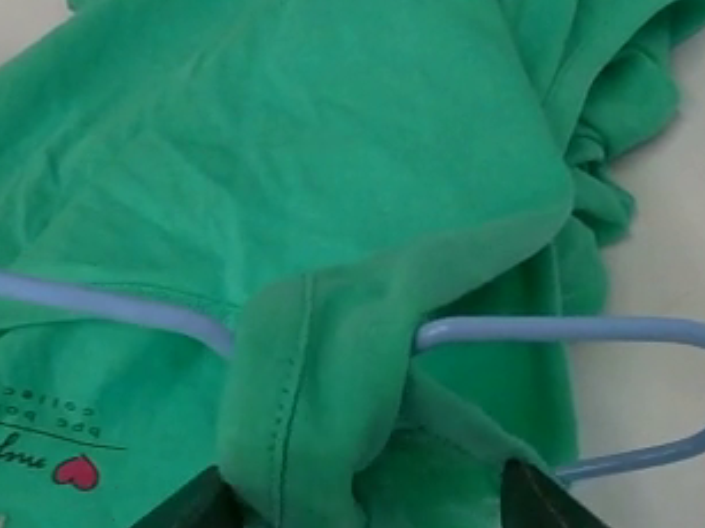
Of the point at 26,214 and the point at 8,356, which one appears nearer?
the point at 8,356

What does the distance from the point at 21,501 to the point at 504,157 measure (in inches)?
6.68

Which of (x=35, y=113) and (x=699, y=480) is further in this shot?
(x=35, y=113)

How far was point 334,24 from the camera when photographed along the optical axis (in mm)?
289

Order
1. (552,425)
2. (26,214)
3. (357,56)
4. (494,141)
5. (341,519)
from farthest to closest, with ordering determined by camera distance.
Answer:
1. (26,214)
2. (357,56)
3. (494,141)
4. (552,425)
5. (341,519)

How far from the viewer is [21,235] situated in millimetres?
323

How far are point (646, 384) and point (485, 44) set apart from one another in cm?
10.9

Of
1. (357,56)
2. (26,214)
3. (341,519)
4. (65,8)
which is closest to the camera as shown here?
(341,519)

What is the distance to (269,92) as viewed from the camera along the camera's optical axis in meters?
0.290

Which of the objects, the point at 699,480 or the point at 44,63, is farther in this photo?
the point at 44,63

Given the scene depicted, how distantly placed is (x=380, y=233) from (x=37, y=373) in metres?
0.111

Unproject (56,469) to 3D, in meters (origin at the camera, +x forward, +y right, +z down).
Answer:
(0.259, -0.087, 0.060)

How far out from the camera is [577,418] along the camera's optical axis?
0.263 m

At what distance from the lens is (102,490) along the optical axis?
0.256 metres

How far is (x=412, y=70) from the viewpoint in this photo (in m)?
0.273

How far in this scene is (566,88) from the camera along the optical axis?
27.1 centimetres

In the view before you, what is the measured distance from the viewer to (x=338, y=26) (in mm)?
289

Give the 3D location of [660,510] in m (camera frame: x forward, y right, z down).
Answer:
(0.242, 0.086, 0.069)

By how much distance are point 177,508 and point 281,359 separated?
0.029 metres

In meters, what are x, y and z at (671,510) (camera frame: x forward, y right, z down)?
(0.241, 0.089, 0.069)

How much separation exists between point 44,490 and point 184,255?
81 millimetres

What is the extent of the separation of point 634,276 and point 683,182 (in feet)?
0.113

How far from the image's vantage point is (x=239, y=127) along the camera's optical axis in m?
0.289
